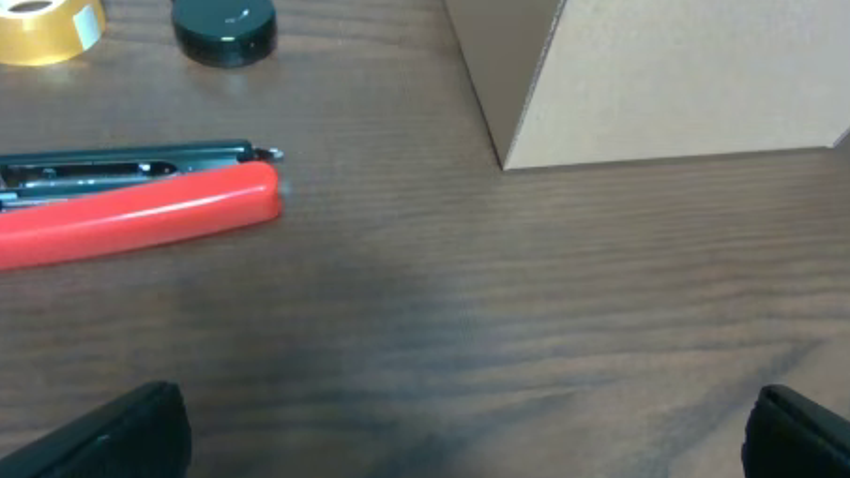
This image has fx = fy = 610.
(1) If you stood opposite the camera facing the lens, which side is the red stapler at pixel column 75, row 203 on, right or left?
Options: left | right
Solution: right
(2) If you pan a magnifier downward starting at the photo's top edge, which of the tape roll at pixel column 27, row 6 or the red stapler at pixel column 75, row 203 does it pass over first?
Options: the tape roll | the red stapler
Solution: the tape roll
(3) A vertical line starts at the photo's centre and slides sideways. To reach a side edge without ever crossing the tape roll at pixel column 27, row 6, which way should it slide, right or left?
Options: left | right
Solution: right
